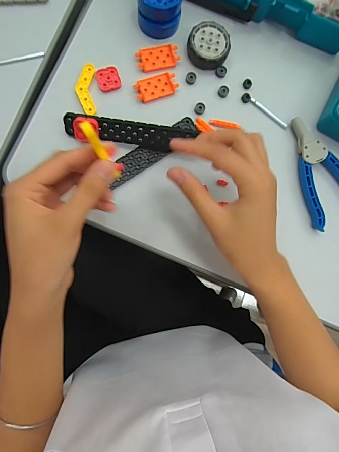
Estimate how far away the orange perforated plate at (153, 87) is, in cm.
34.5
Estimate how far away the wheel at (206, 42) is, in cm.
35.0
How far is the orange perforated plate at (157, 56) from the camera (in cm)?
34.8
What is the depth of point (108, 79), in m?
0.339
